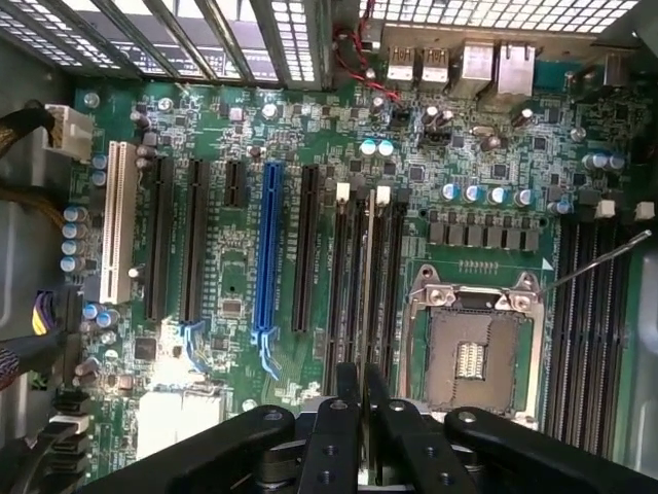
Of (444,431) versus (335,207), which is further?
(335,207)

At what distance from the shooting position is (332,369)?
0.736 ft

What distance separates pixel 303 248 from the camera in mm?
216

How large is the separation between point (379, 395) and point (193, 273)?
13.7 cm

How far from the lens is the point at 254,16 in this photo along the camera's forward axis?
15.6cm

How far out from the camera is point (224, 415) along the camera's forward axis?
0.746 feet

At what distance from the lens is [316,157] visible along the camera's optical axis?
0.23 meters

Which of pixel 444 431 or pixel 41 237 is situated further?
pixel 41 237

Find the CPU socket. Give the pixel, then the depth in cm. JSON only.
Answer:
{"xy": [471, 346], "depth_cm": 22.3}

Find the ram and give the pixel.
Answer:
(367, 308)

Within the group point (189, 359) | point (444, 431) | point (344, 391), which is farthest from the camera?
point (189, 359)

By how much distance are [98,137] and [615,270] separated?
29.7 centimetres

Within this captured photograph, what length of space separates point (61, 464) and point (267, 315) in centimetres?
14.2

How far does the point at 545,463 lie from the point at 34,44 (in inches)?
10.06

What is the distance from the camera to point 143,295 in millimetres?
220

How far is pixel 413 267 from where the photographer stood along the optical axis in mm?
224

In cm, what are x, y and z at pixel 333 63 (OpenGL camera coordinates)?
(0.3, 9.8, -20.9)

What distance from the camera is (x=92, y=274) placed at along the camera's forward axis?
8.92 inches

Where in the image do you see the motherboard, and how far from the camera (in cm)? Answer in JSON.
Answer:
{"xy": [247, 155], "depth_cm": 22.5}

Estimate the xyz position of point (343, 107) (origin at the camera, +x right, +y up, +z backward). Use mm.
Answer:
(9, 80, -223)
